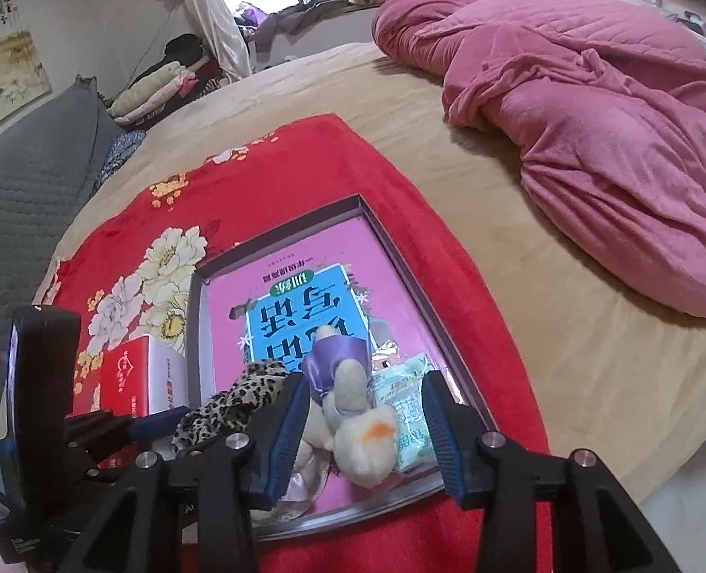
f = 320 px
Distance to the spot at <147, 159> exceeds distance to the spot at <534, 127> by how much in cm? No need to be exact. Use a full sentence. Measured from the camera, the spot at <147, 159> sits behind the spot at <534, 127> by 64 centimetres.
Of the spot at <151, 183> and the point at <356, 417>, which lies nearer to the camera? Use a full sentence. Between the spot at <151, 183> and the point at <356, 417>, the one more in the foreground is the point at <356, 417>.
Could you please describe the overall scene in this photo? The photo looks down over a bed in a room, with black gripper parts along the lower edge. A shallow open box holding a few items, including a plush toy, rests on a red floral cloth. Folded fabrics are piled in the background.
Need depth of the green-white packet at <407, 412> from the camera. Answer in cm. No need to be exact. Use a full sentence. The scene depth at the green-white packet at <407, 412> is 18 centimetres.
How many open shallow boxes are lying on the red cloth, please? There is one open shallow box on the red cloth.
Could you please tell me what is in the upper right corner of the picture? It is a bunched-up pink blanket or quilt.
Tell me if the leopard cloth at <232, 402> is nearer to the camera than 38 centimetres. yes
